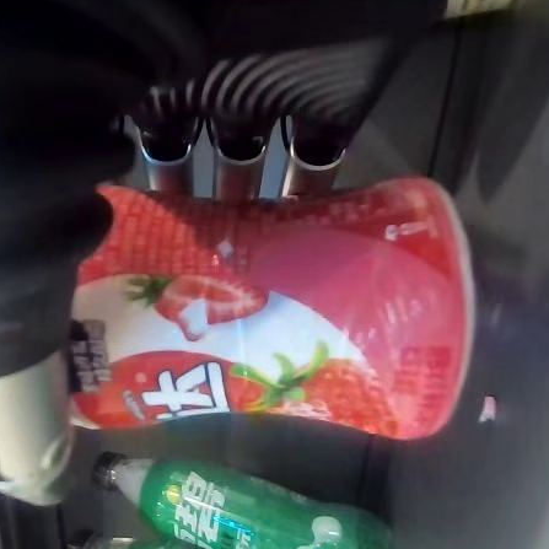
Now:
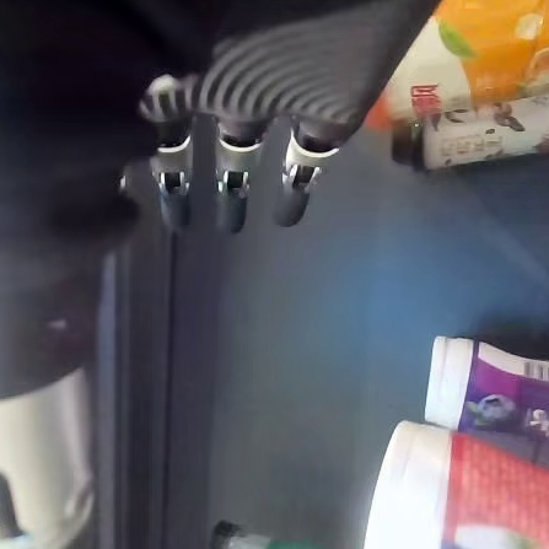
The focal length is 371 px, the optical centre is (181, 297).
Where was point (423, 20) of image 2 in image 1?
on the gripper
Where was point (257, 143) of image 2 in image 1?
on the gripper
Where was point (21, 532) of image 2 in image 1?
on the gripper
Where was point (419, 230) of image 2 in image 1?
hidden
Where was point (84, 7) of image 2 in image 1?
on the gripper
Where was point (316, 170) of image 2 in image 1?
on the gripper
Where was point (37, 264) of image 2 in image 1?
on the gripper
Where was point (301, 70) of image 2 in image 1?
on the gripper
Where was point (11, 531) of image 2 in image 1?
on the gripper
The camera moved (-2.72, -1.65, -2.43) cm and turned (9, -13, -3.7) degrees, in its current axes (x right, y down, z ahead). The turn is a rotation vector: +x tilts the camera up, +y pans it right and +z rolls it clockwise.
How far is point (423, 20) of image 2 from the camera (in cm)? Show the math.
Same point in image 1: it moves with the camera, so can't triangulate
Depth ≈ 5.7 cm
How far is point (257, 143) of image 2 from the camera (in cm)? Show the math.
Same point in image 1: it moves with the camera, so can't triangulate
Depth ≈ 13.0 cm
